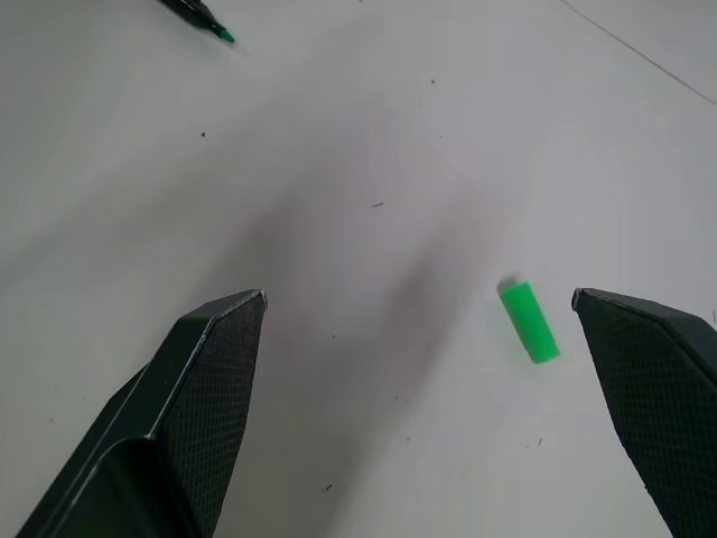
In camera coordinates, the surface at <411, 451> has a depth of 6.1 inches.
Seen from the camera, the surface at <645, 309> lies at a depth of 3.0 inches.
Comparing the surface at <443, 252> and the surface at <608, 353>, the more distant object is the surface at <443, 252>.
